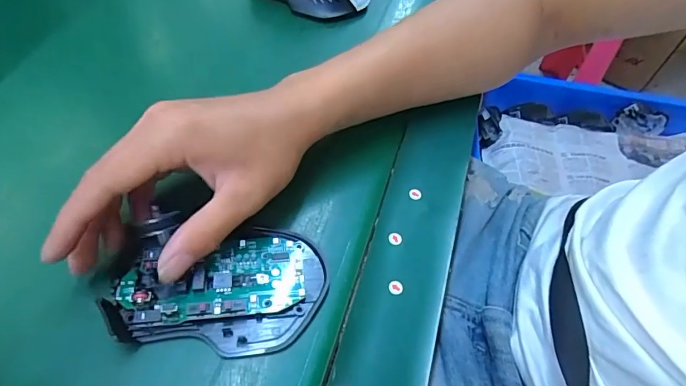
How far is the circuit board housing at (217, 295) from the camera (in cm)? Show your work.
Edges: (114, 278), (315, 316)
True size ≈ 11.2 cm
Size in pixels = √((315 - 114)² + (316 - 278)²) = 205 px
Focal length ≈ 440 px
Depth = focal length · true size / size in pixels = 440 · 11.2 / 205 = 24.0 cm
